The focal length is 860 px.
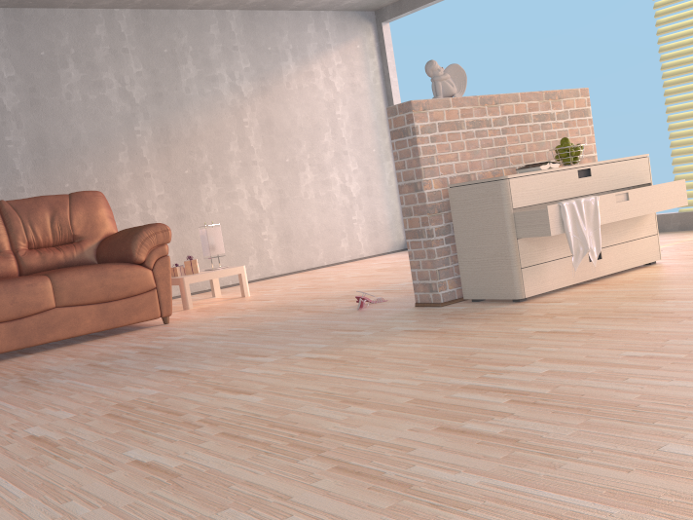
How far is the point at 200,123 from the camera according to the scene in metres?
7.71

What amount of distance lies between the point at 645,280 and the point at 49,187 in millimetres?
4739

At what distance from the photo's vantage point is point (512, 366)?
2.78 m

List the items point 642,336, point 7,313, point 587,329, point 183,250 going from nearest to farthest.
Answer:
point 642,336 → point 587,329 → point 7,313 → point 183,250

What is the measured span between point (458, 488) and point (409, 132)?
287 centimetres

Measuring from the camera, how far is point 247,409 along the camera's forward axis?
2773mm

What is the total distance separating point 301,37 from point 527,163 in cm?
413

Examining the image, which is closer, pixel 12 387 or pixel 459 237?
pixel 12 387

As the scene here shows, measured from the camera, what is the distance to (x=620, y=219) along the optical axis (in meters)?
4.24

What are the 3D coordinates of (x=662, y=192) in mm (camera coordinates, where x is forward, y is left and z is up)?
(4448, -1641, 351)

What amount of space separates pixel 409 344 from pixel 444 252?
3.47ft

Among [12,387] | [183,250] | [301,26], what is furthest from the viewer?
[301,26]

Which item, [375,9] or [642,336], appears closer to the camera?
[642,336]

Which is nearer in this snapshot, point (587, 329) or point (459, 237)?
point (587, 329)

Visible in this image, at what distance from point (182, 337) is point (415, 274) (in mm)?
1353

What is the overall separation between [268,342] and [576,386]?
6.62 ft

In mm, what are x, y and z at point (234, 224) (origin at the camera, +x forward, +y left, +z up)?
(7862, 1017, 321)

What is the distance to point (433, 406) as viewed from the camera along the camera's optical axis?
2432 millimetres

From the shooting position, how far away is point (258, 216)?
26.3ft

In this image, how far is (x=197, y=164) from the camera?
25.2ft

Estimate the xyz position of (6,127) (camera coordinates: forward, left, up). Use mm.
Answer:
(6748, 2617, 1021)

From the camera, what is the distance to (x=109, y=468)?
7.63 feet

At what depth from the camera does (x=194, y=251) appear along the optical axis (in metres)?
7.62
